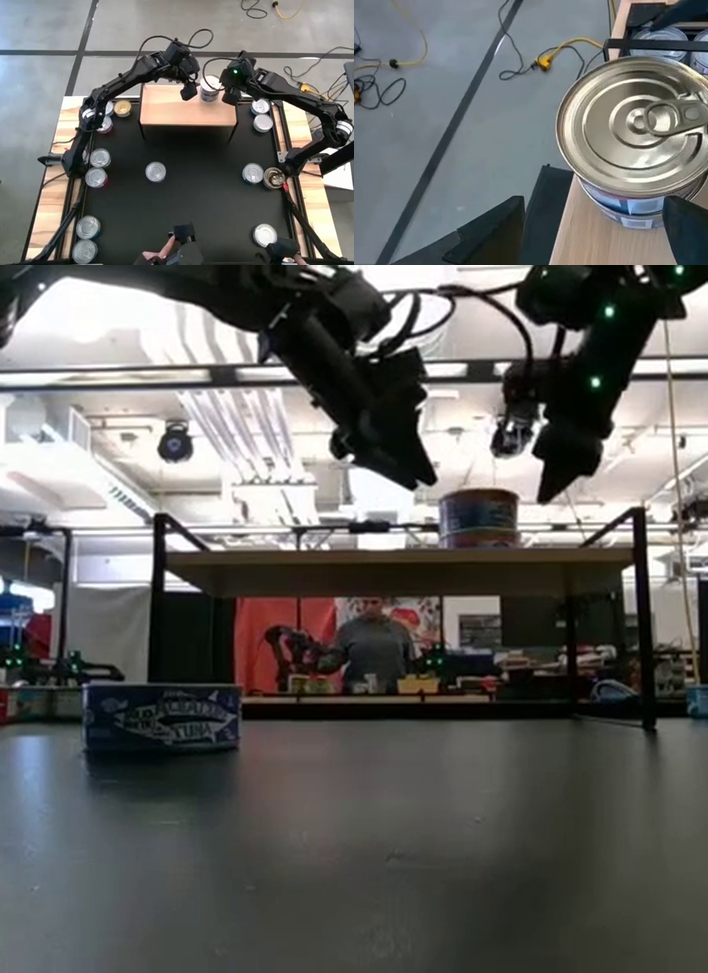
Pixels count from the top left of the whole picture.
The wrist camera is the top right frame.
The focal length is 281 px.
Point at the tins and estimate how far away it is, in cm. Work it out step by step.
Location: (642, 137)
Edges: (582, 184), (705, 78)
Apparent size = √((705 - 582)² + (184 - 78)²) = 162 px
True size ≈ 8.8 cm
Distance = focal length × true size / apparent size = 281 × 8.8 / 162 = 15.3 cm
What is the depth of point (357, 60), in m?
2.161
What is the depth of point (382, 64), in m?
2.071
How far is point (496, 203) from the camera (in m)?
1.371
